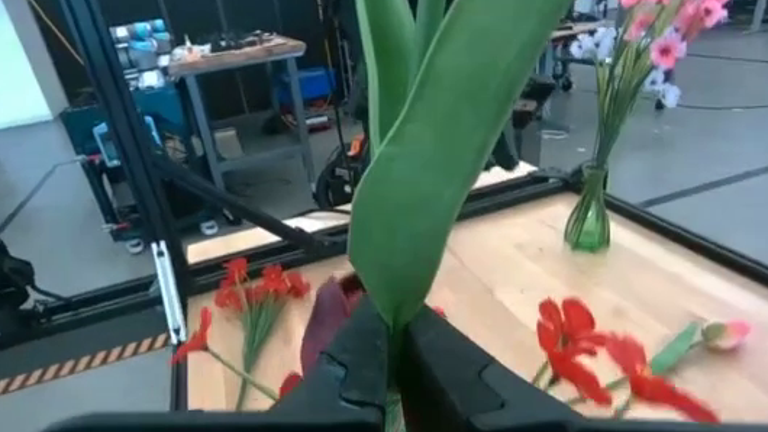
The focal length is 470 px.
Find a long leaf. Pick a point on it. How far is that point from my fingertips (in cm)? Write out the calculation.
Where the fingertips would meet: pixel (398, 313), depth ≈ 10.9 cm
Long leaf: pixel (510, 5), depth ≈ 8.2 cm
Ahead = object depth - fingertip depth = 8.2 - 10.9 = -2.7 cm
Right of the fingertips ≈ 1.7 cm
Down from the fingertips ≈ -5.9 cm
Straight-line distance = √(ahead² + right² + down²) = √((-2.7)² + 1.7² + (-5.9)²) = 6.7 cm
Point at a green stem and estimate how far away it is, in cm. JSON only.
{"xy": [249, 380], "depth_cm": 55.9}
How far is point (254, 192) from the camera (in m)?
3.121
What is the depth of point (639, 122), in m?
3.638
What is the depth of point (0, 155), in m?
4.880
